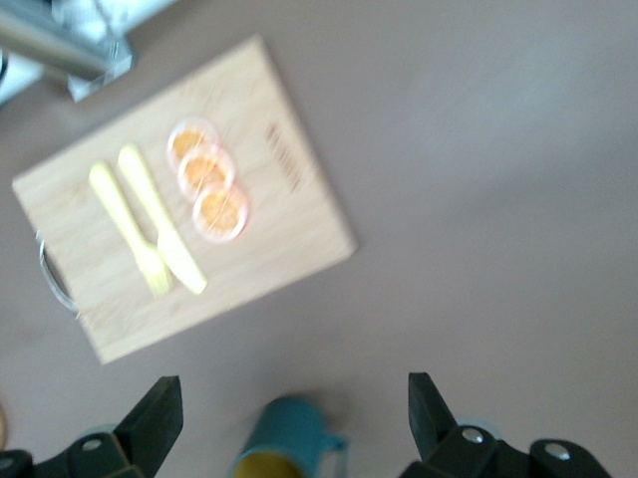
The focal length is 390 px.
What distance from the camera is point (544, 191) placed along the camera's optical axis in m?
0.376

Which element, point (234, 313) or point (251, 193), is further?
point (234, 313)

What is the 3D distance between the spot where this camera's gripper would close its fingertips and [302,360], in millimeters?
284

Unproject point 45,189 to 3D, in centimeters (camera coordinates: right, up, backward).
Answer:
(-30.7, 5.7, -42.5)

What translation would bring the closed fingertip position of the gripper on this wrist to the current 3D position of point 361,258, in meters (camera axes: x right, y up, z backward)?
(0.053, 0.041, -0.247)

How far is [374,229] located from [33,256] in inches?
15.79

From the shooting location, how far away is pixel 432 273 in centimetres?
40.3

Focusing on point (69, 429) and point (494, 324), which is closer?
point (494, 324)

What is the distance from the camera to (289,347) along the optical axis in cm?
43.6

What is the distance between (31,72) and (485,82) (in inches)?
18.85

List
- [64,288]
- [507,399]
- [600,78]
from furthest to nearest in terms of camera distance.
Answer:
[64,288], [507,399], [600,78]

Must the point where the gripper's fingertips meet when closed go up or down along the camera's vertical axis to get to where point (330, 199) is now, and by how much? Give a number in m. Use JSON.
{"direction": "up", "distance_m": 0.102}

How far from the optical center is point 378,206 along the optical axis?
40.1cm

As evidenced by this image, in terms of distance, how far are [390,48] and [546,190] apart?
208 mm

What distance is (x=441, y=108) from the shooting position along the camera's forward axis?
0.379 meters

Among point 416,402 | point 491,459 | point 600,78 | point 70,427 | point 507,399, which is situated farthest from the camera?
point 70,427

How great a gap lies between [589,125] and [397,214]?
0.198 m

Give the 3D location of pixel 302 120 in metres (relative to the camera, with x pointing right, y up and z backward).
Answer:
(-0.020, 0.124, -0.399)

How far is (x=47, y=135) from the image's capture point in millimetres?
433

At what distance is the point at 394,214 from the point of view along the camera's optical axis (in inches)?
15.74

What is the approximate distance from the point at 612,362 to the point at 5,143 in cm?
70.4

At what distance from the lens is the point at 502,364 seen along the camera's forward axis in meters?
0.407

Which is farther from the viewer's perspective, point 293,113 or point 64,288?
point 64,288

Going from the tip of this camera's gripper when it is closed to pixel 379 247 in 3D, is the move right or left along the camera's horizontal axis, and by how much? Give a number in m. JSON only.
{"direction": "right", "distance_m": 0.072}

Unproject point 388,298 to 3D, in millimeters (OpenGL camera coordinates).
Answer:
(71, -62, -413)

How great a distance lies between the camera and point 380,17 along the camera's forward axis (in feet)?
1.228

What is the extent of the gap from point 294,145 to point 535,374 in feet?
1.138
